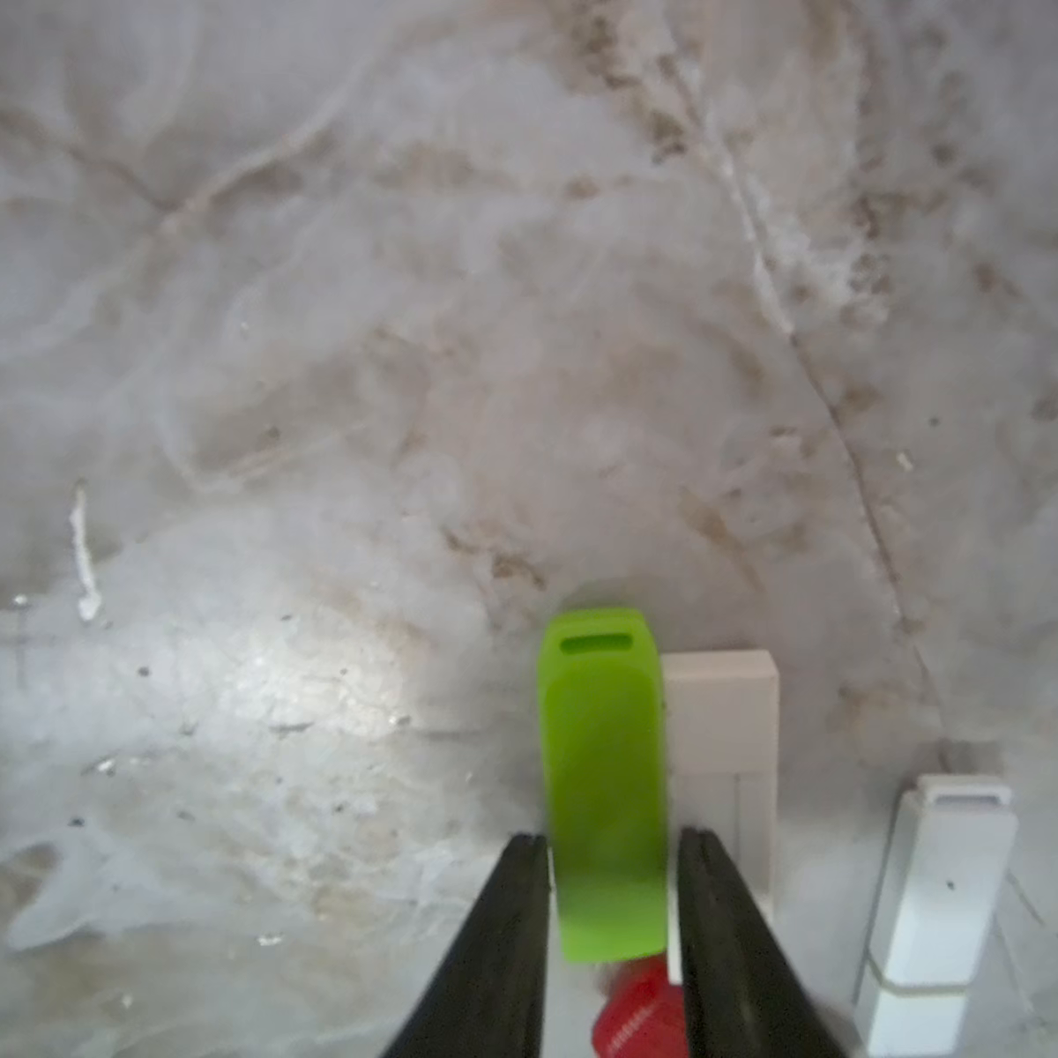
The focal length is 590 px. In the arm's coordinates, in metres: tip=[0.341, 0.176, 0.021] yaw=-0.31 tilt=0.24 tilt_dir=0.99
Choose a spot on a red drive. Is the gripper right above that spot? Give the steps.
Red drive: pixel (632, 1013)
Spot straight below the gripper: (619, 864)
Gap right in the picture ≈ 0.002 m
Gap up in the picture ≈ -0.031 m
Picture right, in the arm's axes = (cos(yaw), sin(yaw)) = (cos(-0.31), sin(-0.31)) = (0.952, -0.305)
Picture up, in the arm's axes = (-sin(yaw), cos(yaw)) = (0.305, 0.952)
Move = gap right × picture right + gap up × picture up = 0.002 × (0.952, -0.305) + (-0.031) × (0.305, 0.952) = (-0.008, -0.030) m
Goal = tip + move = (0.341, 0.176) + (-0.008, -0.030) = (0.333, 0.146) m
Length of the move = √((-0.008)² + (-0.030)²) = 0.031 m
Lined up (within 0.02 m)? 0.031 ≥ 0.02, so no
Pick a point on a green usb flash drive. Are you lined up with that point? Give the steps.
Green usb flash drive: pixel (603, 778)
Spot straight below the gripper: (619, 864)
Gap right in the picture ≈ -0.003 m
Gap up in the picture ≈ 0.017 m
Picture right, in the arm's axes = (cos(yaw), sin(yaw)) = (cos(-0.31), sin(-0.31)) = (0.952, -0.305)
Picture up, in the arm's axes = (-sin(yaw), cos(yaw)) = (0.305, 0.952)
Move = gap right × picture right + gap up × picture up = -0.003 × (0.952, -0.305) + 0.017 × (0.305, 0.952) = (0.002, 0.017) m
Goal = tip + move = (0.341, 0.176) + (0.002, 0.017) = (0.343, 0.193) m
Length of the move = √(0.002² + 0.017²) = 0.017 m
Lined up (within 0.02 m)? 0.017 < 0.02, so yes
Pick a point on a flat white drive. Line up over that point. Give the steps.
Flat white drive: pixel (724, 706)
Spot straight below the gripper: (619, 864)
Gap right in the picture ≈ 0.016 m
Gap up in the picture ≈ 0.025 m
Picture right, in the arm's axes = (cos(yaw), sin(yaw)) = (cos(-0.31), sin(-0.31)) = (0.952, -0.305)
Picture up, in the arm's axes = (-sin(yaw), cos(yaw)) = (0.305, 0.952)
Move = gap right × picture right + gap up × picture up = 0.016 × (0.952, -0.305) + 0.025 × (0.305, 0.952) = (0.023, 0.019) m
Goal = tip + move = (0.341, 0.176) + (0.023, 0.019) = (0.364, 0.195) m
Length of the move = √(0.023² + 0.019²) = 0.030 m
Lined up before moving (within 0.02 m)? 0.030 ≥ 0.02, so no
